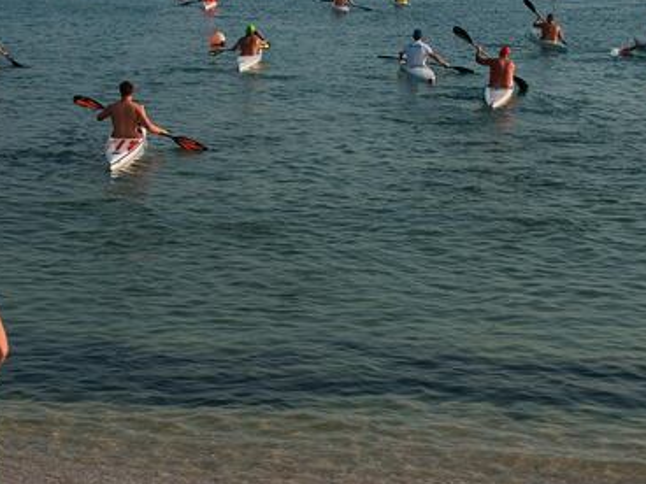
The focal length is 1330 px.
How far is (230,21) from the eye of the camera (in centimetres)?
5228

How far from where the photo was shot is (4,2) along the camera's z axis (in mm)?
61881

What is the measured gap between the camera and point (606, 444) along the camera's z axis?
10959 mm

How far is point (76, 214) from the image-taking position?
18.9 m

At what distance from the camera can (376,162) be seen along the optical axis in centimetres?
2367

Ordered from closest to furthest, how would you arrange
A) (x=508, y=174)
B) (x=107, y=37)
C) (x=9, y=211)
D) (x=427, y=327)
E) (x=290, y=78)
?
(x=427, y=327) → (x=9, y=211) → (x=508, y=174) → (x=290, y=78) → (x=107, y=37)

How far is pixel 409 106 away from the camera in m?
30.3

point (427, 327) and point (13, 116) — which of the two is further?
point (13, 116)

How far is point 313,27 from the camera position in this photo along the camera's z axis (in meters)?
50.5

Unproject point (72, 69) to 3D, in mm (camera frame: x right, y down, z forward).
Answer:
(-6668, -4608, 35373)

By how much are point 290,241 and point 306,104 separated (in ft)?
40.9

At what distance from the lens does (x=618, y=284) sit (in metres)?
16.3

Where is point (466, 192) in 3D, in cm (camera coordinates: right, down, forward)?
(228, -79, 2153)

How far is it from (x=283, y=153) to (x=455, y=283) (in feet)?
28.1

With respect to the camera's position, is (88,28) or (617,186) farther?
(88,28)

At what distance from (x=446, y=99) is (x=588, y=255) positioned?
46.3 feet

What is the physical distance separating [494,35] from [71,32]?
15288mm

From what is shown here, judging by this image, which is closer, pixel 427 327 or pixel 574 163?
pixel 427 327

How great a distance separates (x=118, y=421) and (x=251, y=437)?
1148mm

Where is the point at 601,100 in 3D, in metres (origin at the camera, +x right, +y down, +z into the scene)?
(6.55, -3.32, 32.05)

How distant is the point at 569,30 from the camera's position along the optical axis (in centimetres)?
5208

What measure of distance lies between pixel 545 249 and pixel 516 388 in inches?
234

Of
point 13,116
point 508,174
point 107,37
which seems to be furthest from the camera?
point 107,37
